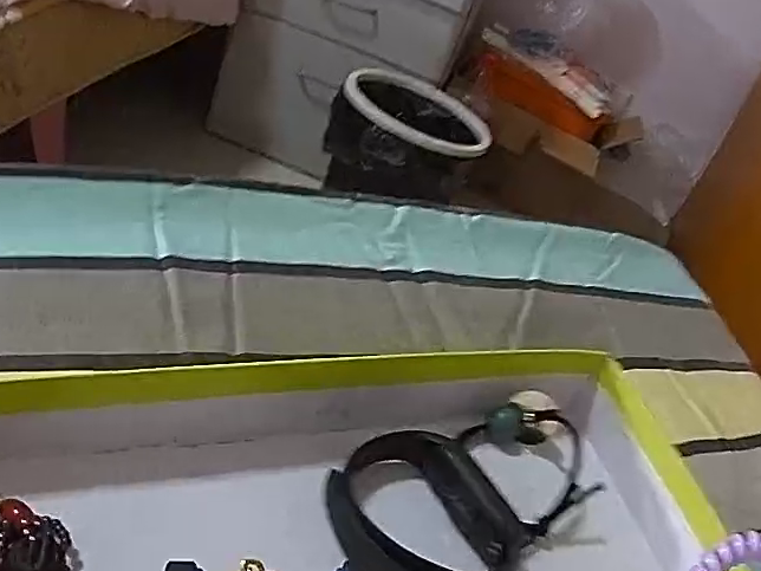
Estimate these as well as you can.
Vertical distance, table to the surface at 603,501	0.000 metres
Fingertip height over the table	0.067 metres
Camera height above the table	0.183 metres
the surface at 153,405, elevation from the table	0.019 metres
